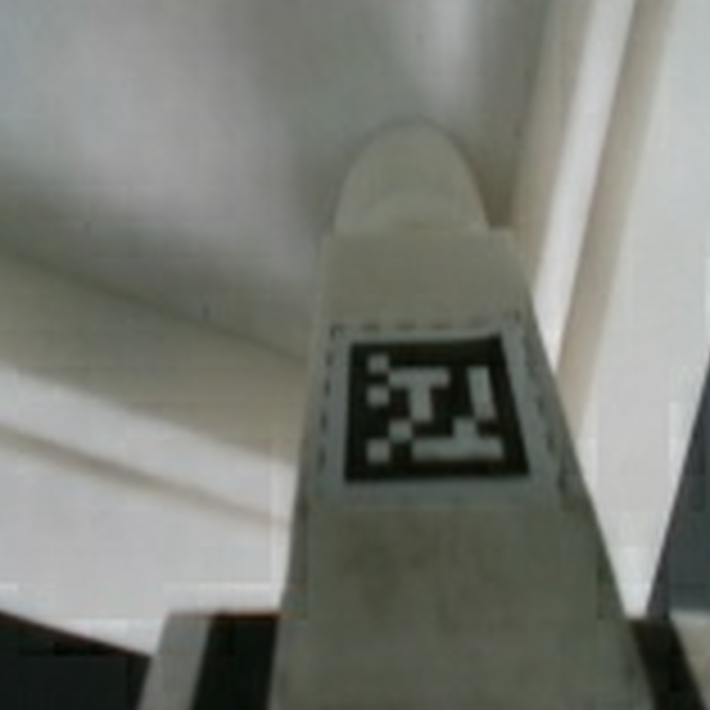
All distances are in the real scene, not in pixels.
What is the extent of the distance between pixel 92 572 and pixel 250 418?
0.034 metres

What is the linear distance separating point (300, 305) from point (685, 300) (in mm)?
76

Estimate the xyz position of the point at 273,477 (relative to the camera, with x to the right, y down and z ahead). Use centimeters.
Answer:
(-1.5, 1.3, 13.4)

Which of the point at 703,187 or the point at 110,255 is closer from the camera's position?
the point at 703,187

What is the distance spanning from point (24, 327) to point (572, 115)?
0.102 metres

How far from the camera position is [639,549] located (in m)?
0.138

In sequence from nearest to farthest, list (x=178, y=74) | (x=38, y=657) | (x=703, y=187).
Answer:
1. (x=703, y=187)
2. (x=178, y=74)
3. (x=38, y=657)

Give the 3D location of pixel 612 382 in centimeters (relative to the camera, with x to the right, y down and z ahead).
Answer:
(4.7, 0.3, 13.0)

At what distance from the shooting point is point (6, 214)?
148mm

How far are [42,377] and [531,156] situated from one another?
9.3cm

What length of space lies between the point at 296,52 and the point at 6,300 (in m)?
0.062

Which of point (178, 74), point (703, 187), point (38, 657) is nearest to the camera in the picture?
point (703, 187)

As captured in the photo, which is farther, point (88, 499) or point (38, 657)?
point (38, 657)

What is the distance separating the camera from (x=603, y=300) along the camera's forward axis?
4.96 inches

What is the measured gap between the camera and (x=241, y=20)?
0.139 meters

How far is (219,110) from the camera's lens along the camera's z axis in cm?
14.3

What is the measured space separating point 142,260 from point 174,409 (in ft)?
0.085

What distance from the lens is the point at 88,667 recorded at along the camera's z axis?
0.178m

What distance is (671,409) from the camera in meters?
0.131

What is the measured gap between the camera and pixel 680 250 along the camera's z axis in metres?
0.124

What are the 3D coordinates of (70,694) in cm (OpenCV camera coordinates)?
(-6.9, 4.6, 18.0)

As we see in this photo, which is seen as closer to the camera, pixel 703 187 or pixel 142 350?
pixel 703 187

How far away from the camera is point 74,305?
14.6cm
